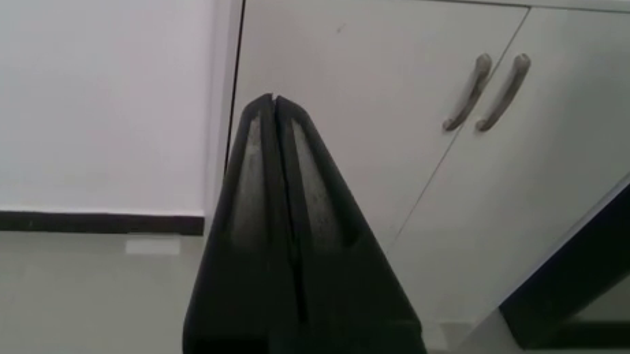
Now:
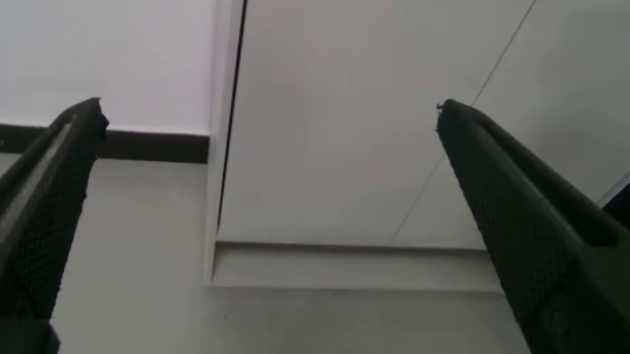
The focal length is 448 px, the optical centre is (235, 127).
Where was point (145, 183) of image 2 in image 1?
[149, 255]
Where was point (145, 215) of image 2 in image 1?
[150, 283]
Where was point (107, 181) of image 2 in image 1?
[118, 253]
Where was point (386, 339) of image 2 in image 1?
out of view
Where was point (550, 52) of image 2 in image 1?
[433, 225]
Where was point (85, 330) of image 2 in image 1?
out of view
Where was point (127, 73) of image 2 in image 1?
[135, 176]
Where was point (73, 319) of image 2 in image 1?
out of view
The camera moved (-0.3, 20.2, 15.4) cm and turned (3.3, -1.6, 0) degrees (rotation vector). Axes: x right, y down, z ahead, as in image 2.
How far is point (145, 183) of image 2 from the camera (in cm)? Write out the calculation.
Match in image 1: (149, 255)
Lens distortion: small
Corrected for the turn = (149, 255) rotated by (-3.3, 1.6, 0) degrees = (160, 283)
Shift in y = 283 - 183 = 100 px
Pixels from centre = 283 - 127 = 156 px
Depth = (focal length * move down - pixels from centre * move ahead) / shift = (448 * 20.2 - 156 * 15.4) / 100 = (9049.6 - 2402.4) / 100 = 6647.2 / 100 = 66.5 cm
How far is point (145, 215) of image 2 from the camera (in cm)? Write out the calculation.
Match in image 1: (150, 283)
Lens distortion: small
Corrected for the turn = (150, 283) rotated by (-3.3, 1.6, 0) degrees = (161, 312)
Shift in y = 312 - 215 = 97 px
Pixels from centre = 312 - 127 = 185 px
Depth = (focal length * move down - pixels from centre * move ahead) / shift = (448 * 20.2 - 185 * 15.4) / 97 = (9049.6 - 2849) / 97 = 6200.6 / 97 = 63.9 cm
